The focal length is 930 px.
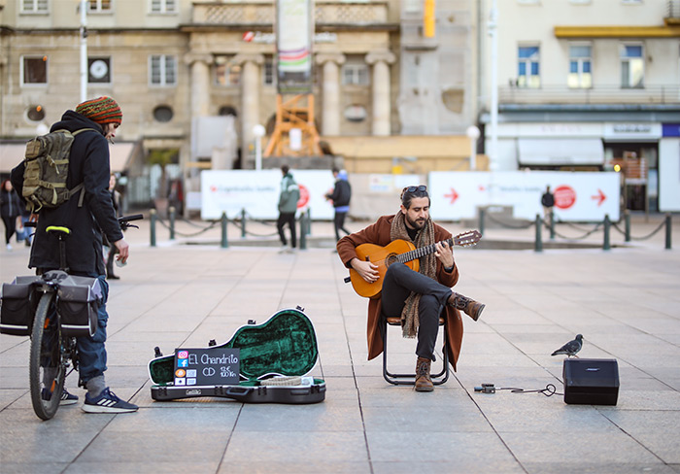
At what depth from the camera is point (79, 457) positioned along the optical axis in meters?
4.87

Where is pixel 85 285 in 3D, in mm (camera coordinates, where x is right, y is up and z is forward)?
(-1509, -286, 5516)

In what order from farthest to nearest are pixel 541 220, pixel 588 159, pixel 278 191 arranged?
pixel 588 159
pixel 278 191
pixel 541 220

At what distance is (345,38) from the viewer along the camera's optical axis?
4472 centimetres

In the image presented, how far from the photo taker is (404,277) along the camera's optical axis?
21.2ft

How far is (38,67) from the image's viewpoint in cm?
4606

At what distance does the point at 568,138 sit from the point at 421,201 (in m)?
37.9

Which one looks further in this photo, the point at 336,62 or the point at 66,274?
the point at 336,62

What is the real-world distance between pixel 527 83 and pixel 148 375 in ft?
130

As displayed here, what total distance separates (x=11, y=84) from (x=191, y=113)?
940cm

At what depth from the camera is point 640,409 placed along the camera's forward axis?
605cm

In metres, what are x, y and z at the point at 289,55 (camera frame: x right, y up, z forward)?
(-1.94, 6.89, 35.28)

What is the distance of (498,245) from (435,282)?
60.1 feet

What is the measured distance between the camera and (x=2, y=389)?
6.50m

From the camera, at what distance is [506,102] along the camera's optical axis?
4334 centimetres

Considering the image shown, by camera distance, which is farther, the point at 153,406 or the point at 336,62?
the point at 336,62

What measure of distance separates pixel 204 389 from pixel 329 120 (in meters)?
38.9

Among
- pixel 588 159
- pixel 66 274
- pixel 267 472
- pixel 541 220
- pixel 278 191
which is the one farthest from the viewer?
pixel 588 159

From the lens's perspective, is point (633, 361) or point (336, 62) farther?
point (336, 62)

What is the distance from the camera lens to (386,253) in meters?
6.73

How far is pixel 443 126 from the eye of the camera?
4403cm

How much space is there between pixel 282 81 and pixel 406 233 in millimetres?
29789

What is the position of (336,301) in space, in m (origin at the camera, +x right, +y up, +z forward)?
(-0.04, -0.82, 11.77)
